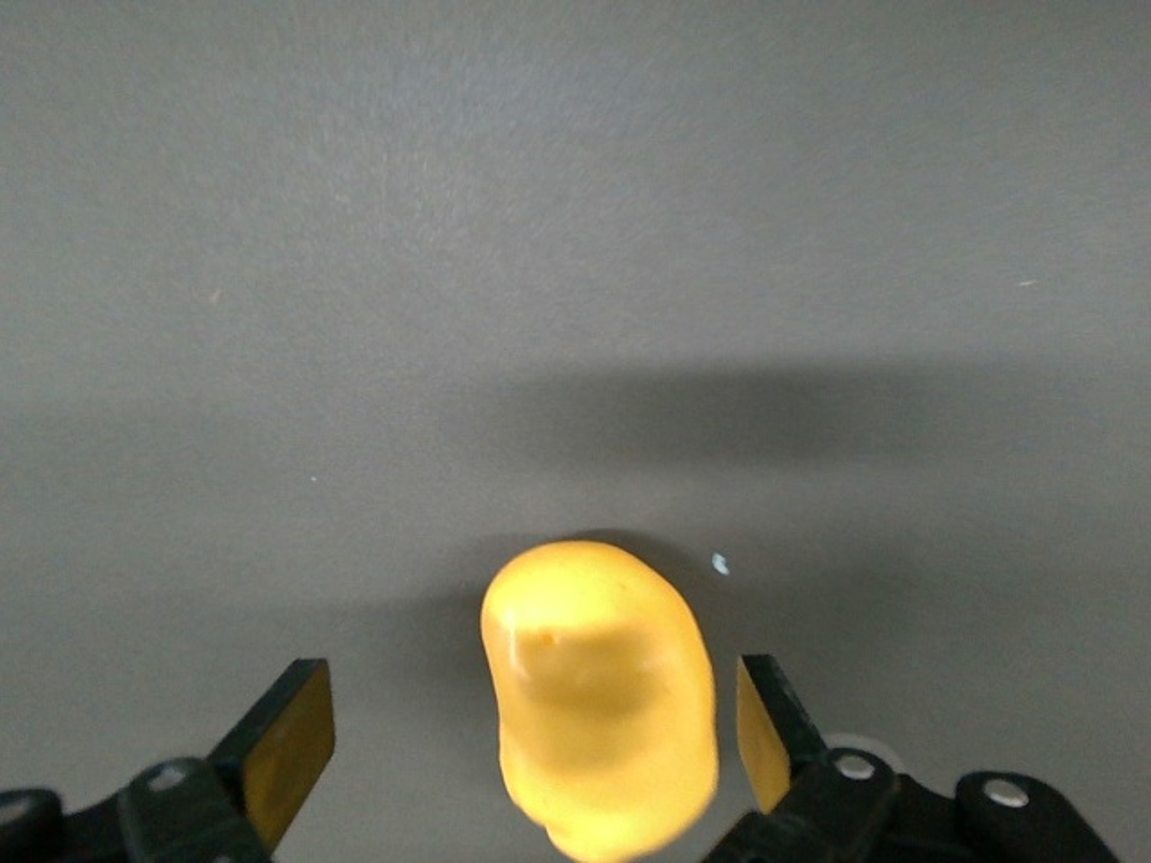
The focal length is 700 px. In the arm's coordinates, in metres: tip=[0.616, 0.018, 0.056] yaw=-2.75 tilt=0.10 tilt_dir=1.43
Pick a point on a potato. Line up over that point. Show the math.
Potato: pixel (599, 702)
Where the gripper would land: (543, 674)
Gap right in the picture ≈ 0.014 m
Gap up in the picture ≈ -0.007 m
Picture right, in the arm's axes = (cos(yaw), sin(yaw)) = (cos(-2.75), sin(-2.75)) = (-0.924, -0.382)
Picture up, in the arm's axes = (-sin(yaw), cos(yaw)) = (0.382, -0.924)
Move = gap right · picture right + gap up · picture up = 0.014 · (-0.924, -0.382) + (-0.007) · (0.382, -0.924) = (-0.016, 0.001) m
Goal = tip + move = (0.616, 0.018) + (-0.016, 0.001) = (0.600, 0.019) m
Length of the move = √((-0.016)² + 0.001²) = 0.016 m
Already lined up (within 0.02 m)? 0.016 < 0.02, so yes
